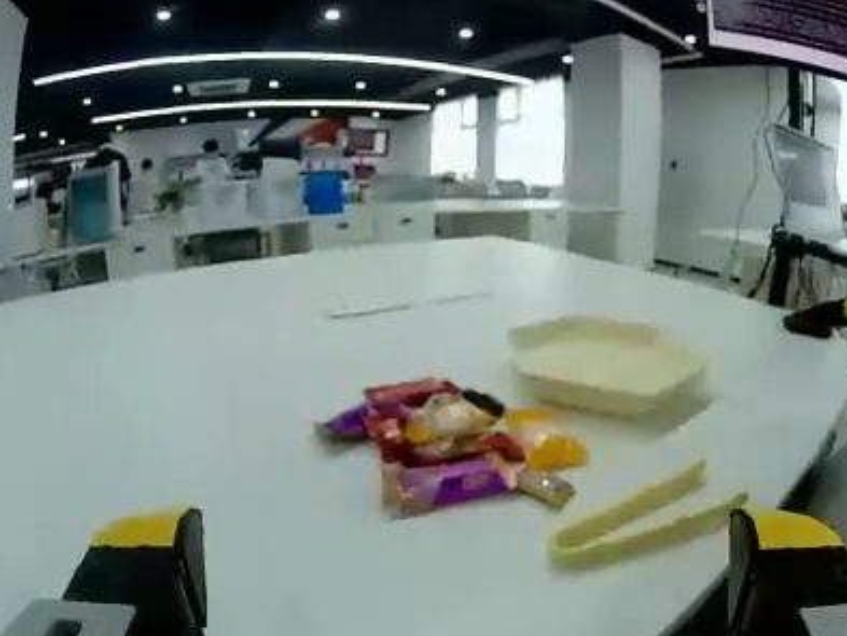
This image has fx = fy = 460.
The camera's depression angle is 18°.
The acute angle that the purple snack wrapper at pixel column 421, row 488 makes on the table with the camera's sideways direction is 10°.
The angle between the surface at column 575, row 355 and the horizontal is 4°.
